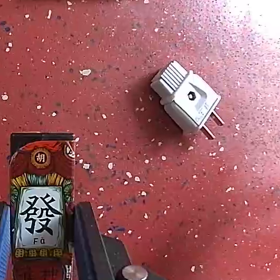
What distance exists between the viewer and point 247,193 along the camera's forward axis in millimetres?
224

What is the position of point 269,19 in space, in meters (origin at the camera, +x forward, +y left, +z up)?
(0.244, -0.113, 0.095)

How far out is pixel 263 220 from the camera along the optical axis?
0.232 metres

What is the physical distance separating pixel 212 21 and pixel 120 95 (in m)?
0.091

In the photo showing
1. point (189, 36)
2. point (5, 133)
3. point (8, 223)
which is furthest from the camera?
point (189, 36)

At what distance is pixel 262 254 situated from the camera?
23.2 centimetres

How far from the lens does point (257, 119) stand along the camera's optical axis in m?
0.230

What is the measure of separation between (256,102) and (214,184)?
0.070 metres

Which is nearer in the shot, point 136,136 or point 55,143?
point 55,143

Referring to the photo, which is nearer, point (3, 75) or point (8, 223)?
point (8, 223)

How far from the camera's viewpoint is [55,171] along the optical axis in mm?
115

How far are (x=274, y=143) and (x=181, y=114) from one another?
0.321ft

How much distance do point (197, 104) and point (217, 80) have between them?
3.6 centimetres

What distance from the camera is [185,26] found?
0.205 meters

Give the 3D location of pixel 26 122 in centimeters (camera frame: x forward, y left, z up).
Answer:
(16.0, 5.8, 0.9)

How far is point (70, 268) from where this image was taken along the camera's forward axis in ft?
0.382

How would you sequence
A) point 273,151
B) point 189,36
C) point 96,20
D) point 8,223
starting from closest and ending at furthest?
point 8,223 < point 96,20 < point 189,36 < point 273,151

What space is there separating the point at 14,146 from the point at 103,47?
0.301 feet

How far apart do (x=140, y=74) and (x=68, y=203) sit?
0.326ft

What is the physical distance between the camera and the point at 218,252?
0.213m

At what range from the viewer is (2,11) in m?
0.155

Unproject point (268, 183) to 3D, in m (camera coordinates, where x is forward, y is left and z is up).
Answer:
(0.234, -0.100, -0.032)

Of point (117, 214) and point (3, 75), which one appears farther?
point (117, 214)
